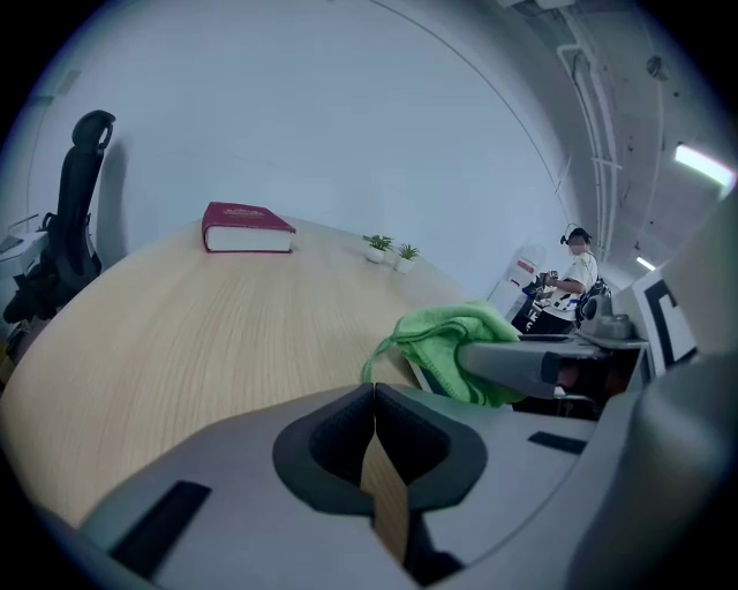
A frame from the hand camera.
Query: How far does the camera sit from the cloth @ (x=444, y=342)?
Result: 13.6cm
Query: I want the one farther from the camera, the spot at pixel (x=268, y=207) or the spot at pixel (x=287, y=233).
Result: The spot at pixel (x=268, y=207)
Query: what depth is the spot at pixel (x=512, y=181) at
Result: 106.6cm
Query: The spot at pixel (x=245, y=181) and the spot at pixel (x=281, y=373): which one is nearer to the camera?
Result: The spot at pixel (x=281, y=373)
Query: The spot at pixel (x=356, y=195) is how far from the camera?
Result: 82.8cm
